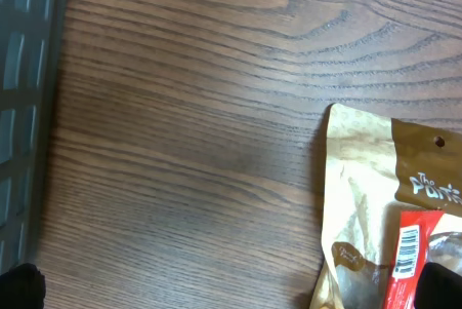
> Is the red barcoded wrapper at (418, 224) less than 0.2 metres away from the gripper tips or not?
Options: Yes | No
Yes
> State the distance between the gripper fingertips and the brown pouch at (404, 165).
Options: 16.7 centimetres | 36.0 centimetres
16.7 centimetres
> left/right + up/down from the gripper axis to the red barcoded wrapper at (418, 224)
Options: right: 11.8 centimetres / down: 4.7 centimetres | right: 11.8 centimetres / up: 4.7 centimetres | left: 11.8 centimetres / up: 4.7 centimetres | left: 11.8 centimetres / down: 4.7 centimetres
right: 11.8 centimetres / down: 4.7 centimetres
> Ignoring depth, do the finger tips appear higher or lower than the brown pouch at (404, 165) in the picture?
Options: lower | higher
lower
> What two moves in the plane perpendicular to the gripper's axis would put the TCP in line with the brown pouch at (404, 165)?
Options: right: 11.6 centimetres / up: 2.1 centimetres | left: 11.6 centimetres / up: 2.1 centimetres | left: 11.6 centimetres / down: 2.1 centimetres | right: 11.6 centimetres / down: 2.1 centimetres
right: 11.6 centimetres / down: 2.1 centimetres
